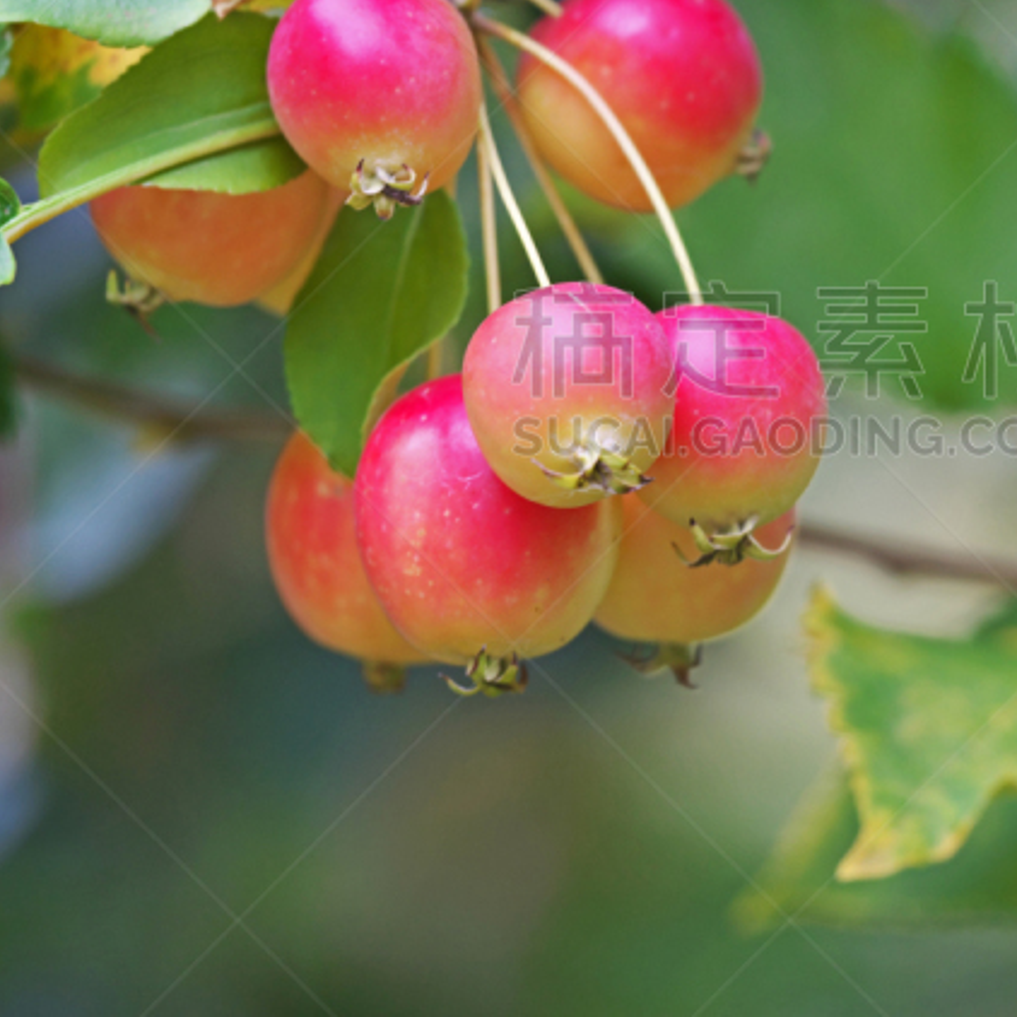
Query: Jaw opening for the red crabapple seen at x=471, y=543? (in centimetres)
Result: 2.3
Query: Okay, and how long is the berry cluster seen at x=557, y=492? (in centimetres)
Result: 4.6
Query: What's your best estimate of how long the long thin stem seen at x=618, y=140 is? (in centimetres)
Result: 3.0
